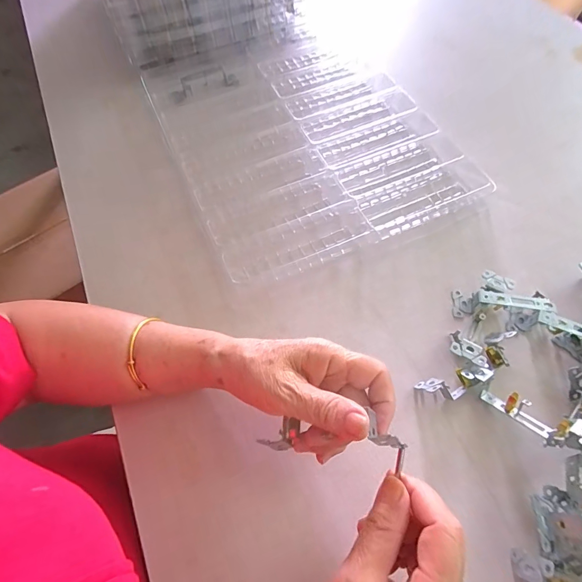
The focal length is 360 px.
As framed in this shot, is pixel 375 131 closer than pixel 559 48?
Yes

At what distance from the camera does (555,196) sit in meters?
0.463

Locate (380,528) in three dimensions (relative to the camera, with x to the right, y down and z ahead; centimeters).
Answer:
(5.4, 14.4, 22.0)

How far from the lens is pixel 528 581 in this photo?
26.9cm

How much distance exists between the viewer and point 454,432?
0.332m

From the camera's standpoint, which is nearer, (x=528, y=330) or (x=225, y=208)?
(x=528, y=330)

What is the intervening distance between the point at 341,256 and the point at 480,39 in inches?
21.64

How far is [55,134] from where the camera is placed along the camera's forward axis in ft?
1.742

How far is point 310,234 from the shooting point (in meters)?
0.438

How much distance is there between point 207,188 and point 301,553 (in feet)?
1.341

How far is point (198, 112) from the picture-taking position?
1.763ft

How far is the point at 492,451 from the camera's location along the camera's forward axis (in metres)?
0.323

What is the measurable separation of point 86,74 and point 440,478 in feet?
2.420

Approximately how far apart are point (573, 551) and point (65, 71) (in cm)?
85.0

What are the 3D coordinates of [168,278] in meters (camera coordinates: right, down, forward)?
(-0.142, -0.015, 0.422)

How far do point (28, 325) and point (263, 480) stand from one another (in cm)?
24.4

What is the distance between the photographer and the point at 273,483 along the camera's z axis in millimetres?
312

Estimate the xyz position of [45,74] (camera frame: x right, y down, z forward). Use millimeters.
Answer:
(-388, -342, 574)

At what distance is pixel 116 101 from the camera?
0.567 metres

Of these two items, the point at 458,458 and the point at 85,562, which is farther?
the point at 458,458

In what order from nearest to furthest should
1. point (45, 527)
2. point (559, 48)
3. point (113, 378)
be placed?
point (45, 527), point (113, 378), point (559, 48)

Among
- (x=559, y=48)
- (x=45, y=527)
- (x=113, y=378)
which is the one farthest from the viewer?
(x=559, y=48)

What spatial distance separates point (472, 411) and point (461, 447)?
3.5cm
